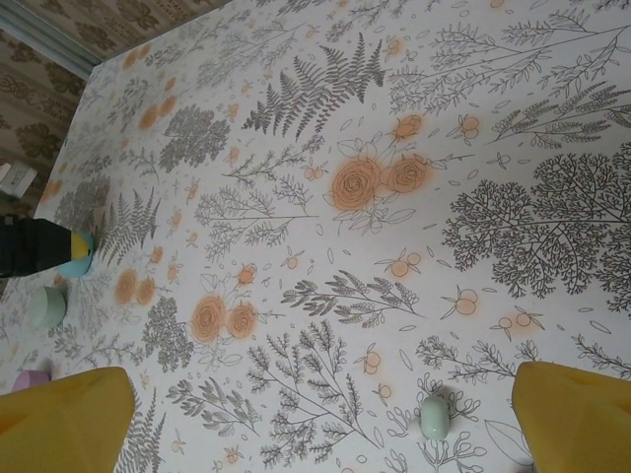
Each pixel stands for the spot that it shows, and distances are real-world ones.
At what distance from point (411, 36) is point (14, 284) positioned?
0.676 m

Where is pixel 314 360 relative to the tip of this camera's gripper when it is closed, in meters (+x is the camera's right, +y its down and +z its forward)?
(-0.004, 0.050, 0.172)

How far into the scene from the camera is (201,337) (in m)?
0.333

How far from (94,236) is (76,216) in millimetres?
81

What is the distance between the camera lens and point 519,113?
239mm

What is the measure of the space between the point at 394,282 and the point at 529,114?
0.133 metres

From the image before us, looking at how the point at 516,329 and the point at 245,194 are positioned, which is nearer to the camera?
the point at 516,329

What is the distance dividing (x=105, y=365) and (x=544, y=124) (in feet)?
1.472

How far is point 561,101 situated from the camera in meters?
0.227

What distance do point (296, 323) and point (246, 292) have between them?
6.0cm

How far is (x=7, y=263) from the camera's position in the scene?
1.272ft

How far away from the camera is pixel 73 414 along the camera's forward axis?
0.240ft

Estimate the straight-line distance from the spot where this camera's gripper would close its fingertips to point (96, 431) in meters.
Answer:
0.050

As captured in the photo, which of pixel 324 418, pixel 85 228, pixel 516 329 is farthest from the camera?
pixel 85 228

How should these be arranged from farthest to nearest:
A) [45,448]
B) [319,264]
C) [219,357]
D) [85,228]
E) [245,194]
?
[85,228]
[245,194]
[219,357]
[319,264]
[45,448]

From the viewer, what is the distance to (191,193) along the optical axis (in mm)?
409

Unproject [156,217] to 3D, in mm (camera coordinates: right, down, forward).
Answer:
(-183, -21, 433)

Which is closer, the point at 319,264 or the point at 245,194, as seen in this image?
the point at 319,264

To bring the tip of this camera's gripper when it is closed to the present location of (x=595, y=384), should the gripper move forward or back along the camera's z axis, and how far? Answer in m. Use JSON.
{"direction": "back", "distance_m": 0.017}

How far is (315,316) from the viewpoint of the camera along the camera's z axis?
276 mm

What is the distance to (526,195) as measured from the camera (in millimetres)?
222

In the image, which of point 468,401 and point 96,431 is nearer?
point 96,431

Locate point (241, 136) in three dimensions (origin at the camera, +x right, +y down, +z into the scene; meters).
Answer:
(-0.079, -0.102, 0.392)

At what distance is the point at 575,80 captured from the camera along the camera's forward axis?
226mm

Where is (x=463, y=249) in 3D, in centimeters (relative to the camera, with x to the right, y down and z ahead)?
(8.8, 0.8, 23.2)

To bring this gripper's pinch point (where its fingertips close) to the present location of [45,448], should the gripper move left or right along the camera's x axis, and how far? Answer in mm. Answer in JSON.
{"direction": "left", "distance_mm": 49}

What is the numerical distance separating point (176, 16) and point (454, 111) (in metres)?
0.533
